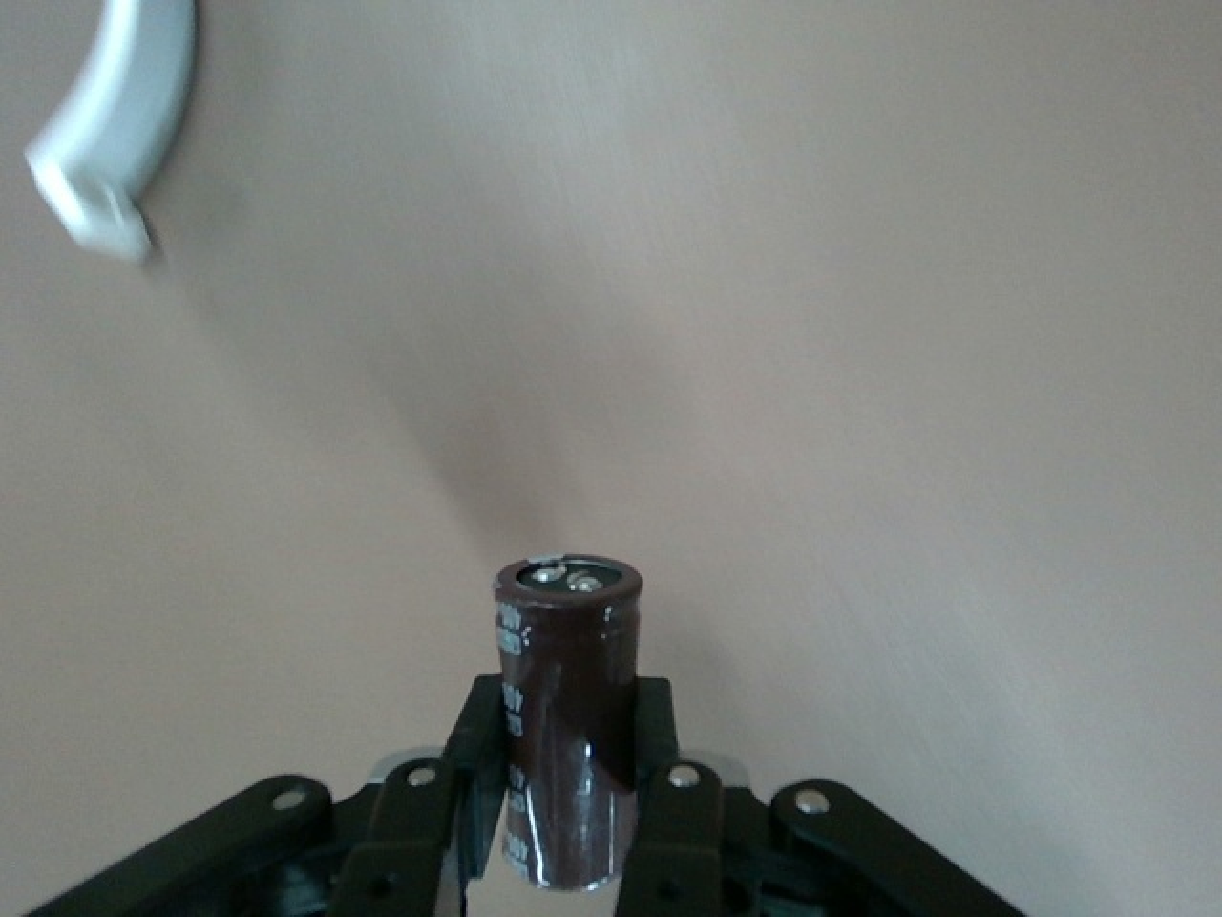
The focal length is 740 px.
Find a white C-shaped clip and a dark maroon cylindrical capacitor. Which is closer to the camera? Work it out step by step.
White C-shaped clip: pixel (104, 142), depth: about 22.8 cm
Dark maroon cylindrical capacitor: pixel (566, 606), depth: about 13.6 cm
Compare the depths: 13.6 < 22.8
Closer to the camera: dark maroon cylindrical capacitor
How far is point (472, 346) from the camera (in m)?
0.241
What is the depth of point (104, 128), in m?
0.225
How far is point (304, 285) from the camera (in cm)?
24.4
